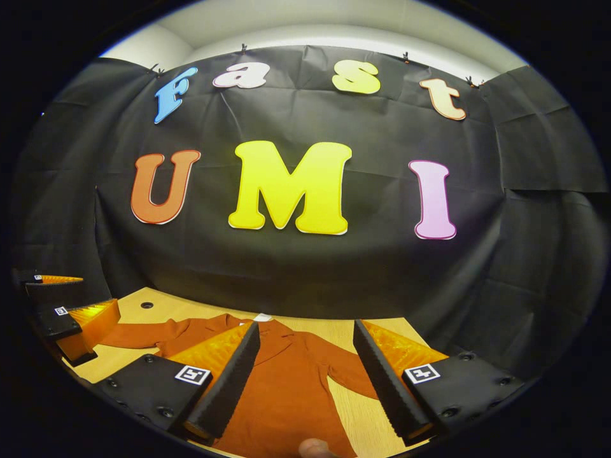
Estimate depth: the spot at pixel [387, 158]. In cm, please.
63.1 centimeters.
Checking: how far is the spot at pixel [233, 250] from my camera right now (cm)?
Its depth is about 61.9 centimeters.
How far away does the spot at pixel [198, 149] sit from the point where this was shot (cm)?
Close to 63.1 centimeters.
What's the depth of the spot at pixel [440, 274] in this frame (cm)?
It's 63.0 centimeters away.
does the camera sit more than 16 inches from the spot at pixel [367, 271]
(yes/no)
yes
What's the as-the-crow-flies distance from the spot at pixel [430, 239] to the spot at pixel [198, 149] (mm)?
Estimated: 908 millimeters.
